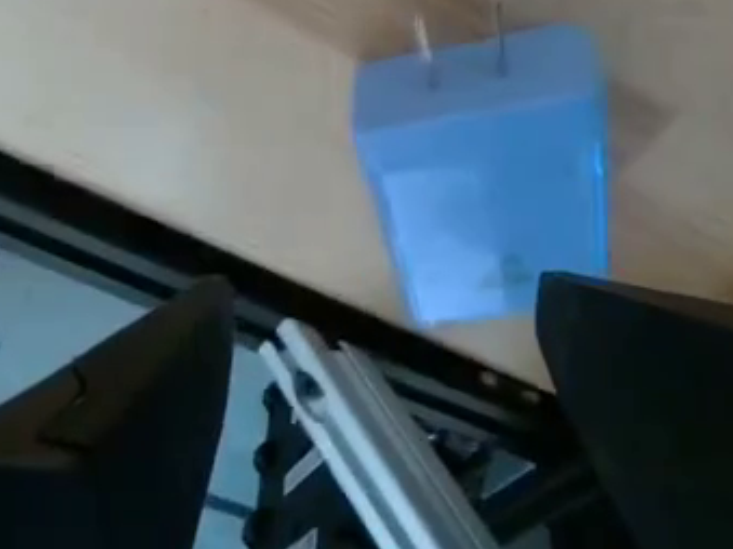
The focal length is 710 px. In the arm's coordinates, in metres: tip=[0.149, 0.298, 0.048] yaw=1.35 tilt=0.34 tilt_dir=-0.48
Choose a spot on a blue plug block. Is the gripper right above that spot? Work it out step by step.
Blue plug block: at (487, 202)
Spot straight below the gripper: (398, 182)
Offset right in the picture ≈ 0.017 m
Offset up in the picture ≈ -0.003 m
Picture right, in the arm's axes = (cos(yaw), sin(yaw)) = (cos(1.35), sin(1.35)) = (0.219, 0.976)
Picture up, in the arm's axes = (-sin(yaw), cos(yaw)) = (-0.976, 0.219)
Move = offset right · picture right + offset up · picture up = 0.017 · (0.219, 0.976) + (-0.003) · (-0.976, 0.219) = (0.007, 0.016) m
Goal = tip + move = (0.149, 0.298) + (0.007, 0.016) = (0.156, 0.314) m
Length of the move = √(0.007² + 0.016²) = 0.017 m
Lined up (within 0.02 m)? 0.017 < 0.02, so yes
